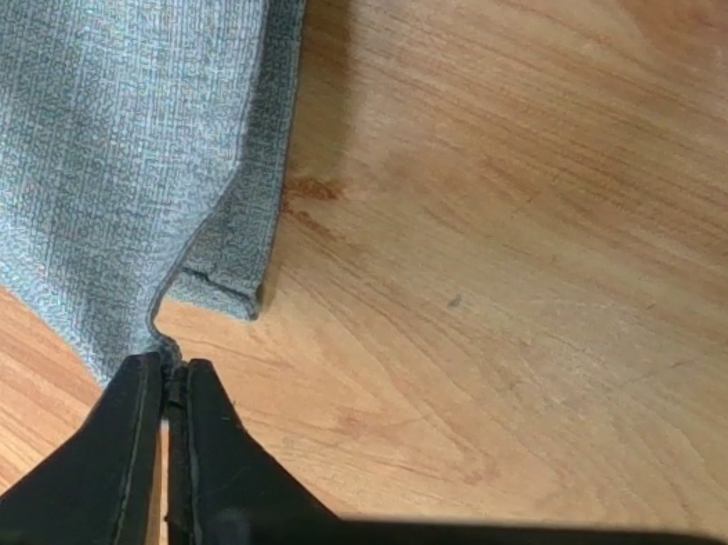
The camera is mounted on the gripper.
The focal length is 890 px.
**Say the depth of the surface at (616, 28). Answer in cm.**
about 15.2 cm

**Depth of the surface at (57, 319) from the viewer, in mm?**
about 184 mm

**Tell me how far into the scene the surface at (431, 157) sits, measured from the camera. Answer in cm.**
about 16.9 cm

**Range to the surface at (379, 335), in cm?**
about 18.7 cm

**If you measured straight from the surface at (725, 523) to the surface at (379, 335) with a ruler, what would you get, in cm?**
about 7.1 cm

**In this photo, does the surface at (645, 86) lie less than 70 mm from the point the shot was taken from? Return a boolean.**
false

